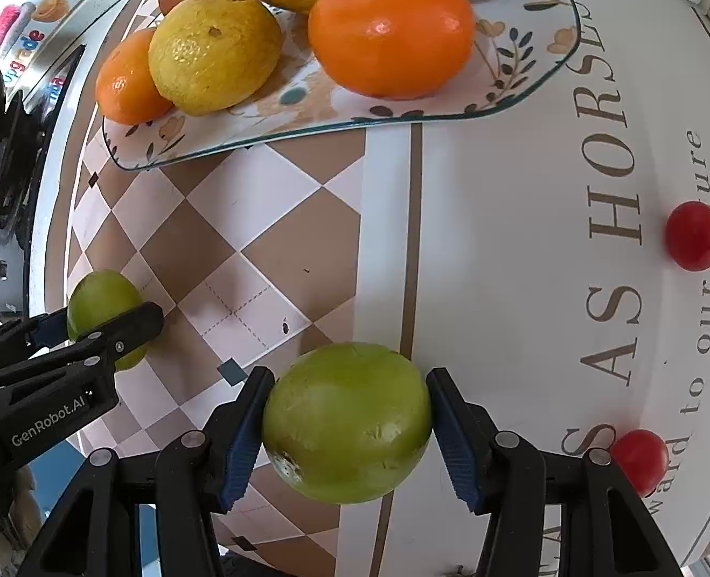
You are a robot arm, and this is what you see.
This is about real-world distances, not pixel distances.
d(the point at (487, 77), the point at (273, 64)): 92 millimeters
farther item, the point at (487, 77) vs the point at (385, 553): the point at (385, 553)
more remote of the point at (263, 263) and the point at (559, 251): the point at (263, 263)
the point at (508, 298) distance to camera: 120 millimeters
